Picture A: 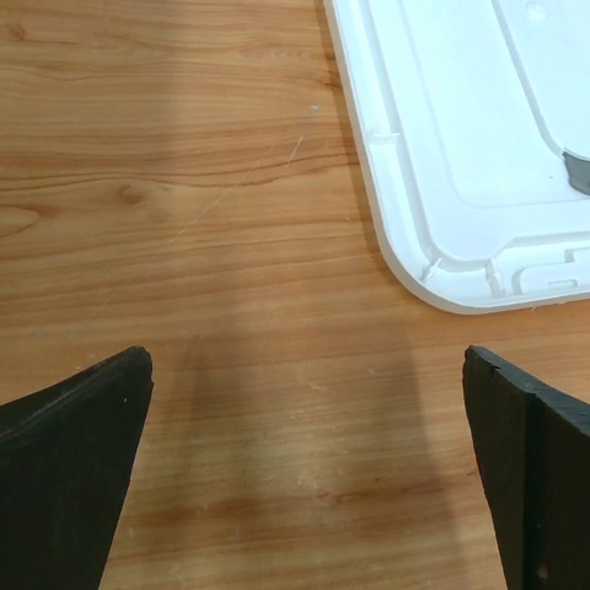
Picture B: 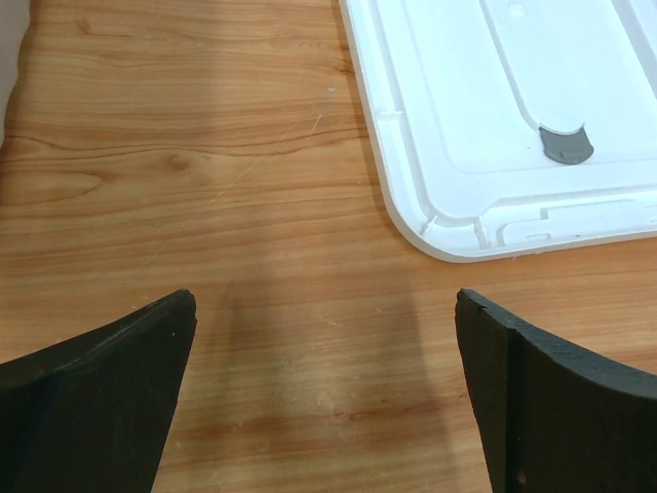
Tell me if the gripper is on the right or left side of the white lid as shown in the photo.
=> left
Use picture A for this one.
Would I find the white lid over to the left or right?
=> right
